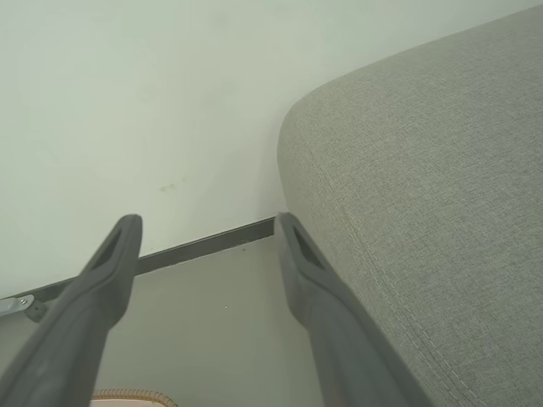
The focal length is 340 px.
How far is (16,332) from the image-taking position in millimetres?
727

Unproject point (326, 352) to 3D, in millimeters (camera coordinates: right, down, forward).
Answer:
(12, 32, 73)

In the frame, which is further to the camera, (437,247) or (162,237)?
(162,237)

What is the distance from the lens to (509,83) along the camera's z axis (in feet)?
1.119

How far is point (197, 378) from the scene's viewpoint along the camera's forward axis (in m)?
0.556

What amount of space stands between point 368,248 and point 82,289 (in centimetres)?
23.8

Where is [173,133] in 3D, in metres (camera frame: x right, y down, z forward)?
(-0.179, -0.130, 0.600)

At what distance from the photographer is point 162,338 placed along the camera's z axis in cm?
63.4

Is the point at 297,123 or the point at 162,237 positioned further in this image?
the point at 162,237

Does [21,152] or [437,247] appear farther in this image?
[21,152]

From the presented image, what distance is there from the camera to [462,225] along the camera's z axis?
249mm

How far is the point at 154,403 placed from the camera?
400 mm

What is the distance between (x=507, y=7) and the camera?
564 millimetres

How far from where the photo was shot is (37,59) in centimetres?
49.1

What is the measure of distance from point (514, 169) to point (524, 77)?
5.26 inches

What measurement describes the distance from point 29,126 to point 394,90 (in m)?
0.588

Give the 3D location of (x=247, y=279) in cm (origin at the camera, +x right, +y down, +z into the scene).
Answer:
(-4.9, 16.1, 70.0)

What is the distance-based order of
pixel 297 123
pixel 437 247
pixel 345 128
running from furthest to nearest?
1. pixel 297 123
2. pixel 345 128
3. pixel 437 247

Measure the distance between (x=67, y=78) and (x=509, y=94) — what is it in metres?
0.590

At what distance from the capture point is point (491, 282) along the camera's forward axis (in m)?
0.216

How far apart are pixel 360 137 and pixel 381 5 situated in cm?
29.4

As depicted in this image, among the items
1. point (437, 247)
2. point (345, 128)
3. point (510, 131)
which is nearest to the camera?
point (437, 247)

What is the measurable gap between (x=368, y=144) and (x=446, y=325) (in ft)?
0.636
